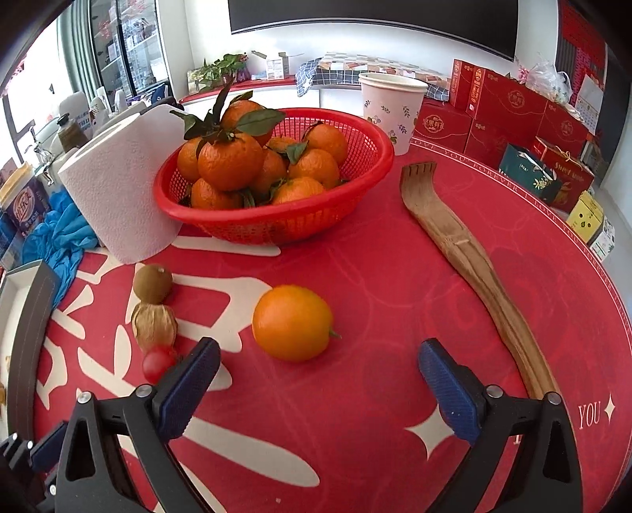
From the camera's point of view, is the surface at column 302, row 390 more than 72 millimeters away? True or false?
True
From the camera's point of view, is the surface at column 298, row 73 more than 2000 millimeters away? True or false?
False
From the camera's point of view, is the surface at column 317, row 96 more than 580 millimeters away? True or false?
True
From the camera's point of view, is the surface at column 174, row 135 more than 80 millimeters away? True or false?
True
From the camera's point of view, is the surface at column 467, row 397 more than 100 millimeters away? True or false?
False
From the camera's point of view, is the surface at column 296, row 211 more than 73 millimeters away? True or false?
True
